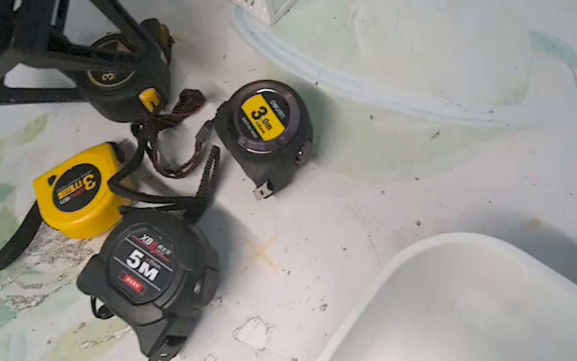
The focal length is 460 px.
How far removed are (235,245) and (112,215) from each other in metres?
0.09

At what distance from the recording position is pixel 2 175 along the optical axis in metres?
0.37

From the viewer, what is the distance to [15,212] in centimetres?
35.7

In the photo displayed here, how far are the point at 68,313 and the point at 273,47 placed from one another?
0.23 m

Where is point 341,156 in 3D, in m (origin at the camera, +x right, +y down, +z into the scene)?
(0.039, -0.015, 0.325)

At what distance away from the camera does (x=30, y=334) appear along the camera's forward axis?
315 millimetres

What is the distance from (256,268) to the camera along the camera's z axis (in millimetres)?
304

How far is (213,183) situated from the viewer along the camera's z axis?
0.33 meters

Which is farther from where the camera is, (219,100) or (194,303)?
(219,100)

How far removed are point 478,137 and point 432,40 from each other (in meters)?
0.08

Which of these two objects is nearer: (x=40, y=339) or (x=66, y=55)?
(x=66, y=55)

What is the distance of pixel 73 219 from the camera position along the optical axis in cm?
31.3

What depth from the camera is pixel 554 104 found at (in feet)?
1.02

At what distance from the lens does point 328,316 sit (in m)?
0.28

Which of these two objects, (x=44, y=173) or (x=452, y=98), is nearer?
(x=452, y=98)

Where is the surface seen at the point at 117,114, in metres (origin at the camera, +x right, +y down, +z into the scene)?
(-0.119, -0.042, 0.341)

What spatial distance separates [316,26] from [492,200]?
188mm

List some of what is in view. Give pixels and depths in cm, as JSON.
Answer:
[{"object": "yellow tape measure", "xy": [77, 192], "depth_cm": 32.0}, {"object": "black-and-yellow tape measure", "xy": [119, 74], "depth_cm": 32.8}]
